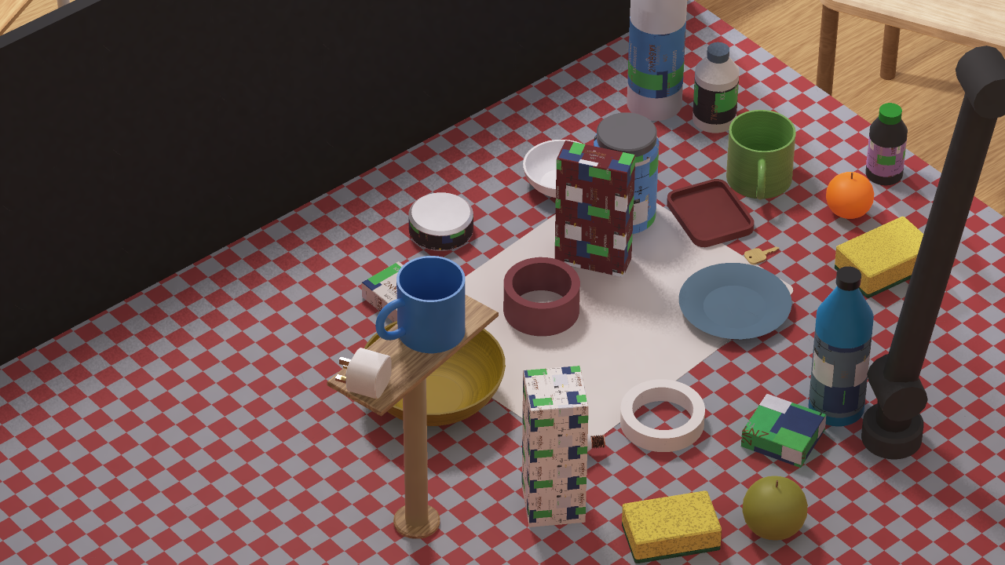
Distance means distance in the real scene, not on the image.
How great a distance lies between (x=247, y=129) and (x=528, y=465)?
2.300 ft

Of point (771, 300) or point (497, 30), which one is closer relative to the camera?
point (771, 300)

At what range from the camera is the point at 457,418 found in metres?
4.296

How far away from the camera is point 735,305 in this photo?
14.781 feet

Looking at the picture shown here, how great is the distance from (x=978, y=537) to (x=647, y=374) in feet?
1.577

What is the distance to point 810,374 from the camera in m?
4.418

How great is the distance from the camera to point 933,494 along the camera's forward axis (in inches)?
167.82

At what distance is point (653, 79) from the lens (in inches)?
186.53

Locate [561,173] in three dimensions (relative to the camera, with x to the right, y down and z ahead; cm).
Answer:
(7.6, -13.9, 446.4)

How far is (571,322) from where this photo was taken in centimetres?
447.7

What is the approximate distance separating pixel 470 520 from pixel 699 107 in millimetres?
802

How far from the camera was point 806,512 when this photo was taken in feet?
13.727

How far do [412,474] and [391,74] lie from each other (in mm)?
771

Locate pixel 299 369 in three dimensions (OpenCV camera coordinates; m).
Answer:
(-0.256, 0.111, 4.420)

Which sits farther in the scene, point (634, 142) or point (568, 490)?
point (634, 142)

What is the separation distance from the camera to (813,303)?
451.6 centimetres

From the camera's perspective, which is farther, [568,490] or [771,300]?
[771,300]
